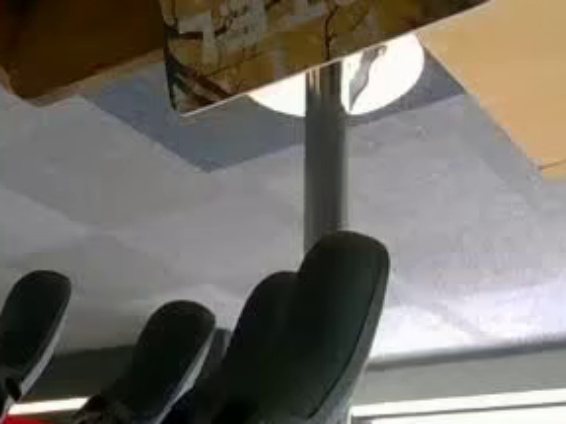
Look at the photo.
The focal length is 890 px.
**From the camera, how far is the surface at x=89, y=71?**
Roughly 12.9 centimeters from the viewpoint.

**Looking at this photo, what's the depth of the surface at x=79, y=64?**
It's 13.1 centimeters away.

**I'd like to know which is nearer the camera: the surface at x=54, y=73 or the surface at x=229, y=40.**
The surface at x=229, y=40 is closer to the camera.

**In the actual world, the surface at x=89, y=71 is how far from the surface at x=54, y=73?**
Estimated: 0.8 centimeters.

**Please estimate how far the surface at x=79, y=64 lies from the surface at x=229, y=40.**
I get 3.0 centimeters.

